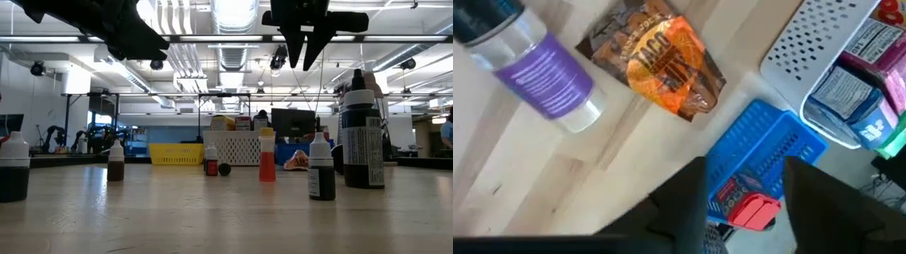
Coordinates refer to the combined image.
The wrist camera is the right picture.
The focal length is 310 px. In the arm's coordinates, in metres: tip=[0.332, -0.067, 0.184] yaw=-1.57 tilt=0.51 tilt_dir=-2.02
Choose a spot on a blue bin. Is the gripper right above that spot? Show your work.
Blue bin: pixel (764, 154)
Going straight down, the gripper lands at: (629, 27)
Offset right in the image ≈ 0.154 m
Offset up in the image ≈ -0.194 m
Image right, in the arm's axes = (cos(yaw), sin(yaw)) = (cos(-1.57), sin(-1.57)) = (0.001, -1.000)
Image up, in the arm's axes = (-sin(yaw), cos(yaw)) = (1.000, 0.001)
Move = offset right × image right + offset up × image up = 0.154 × (0.001, -1.000) + (-0.194) × (1.000, 0.001) = (-0.194, -0.154) m
New position = tip + move = (0.332, -0.067) + (-0.194, -0.154) = (0.138, -0.221) m
Length of the move = √((-0.194)² + (-0.154)²) = 0.248 m
Lined up (within 0.02 m)? 0.248 ≥ 0.02, so no
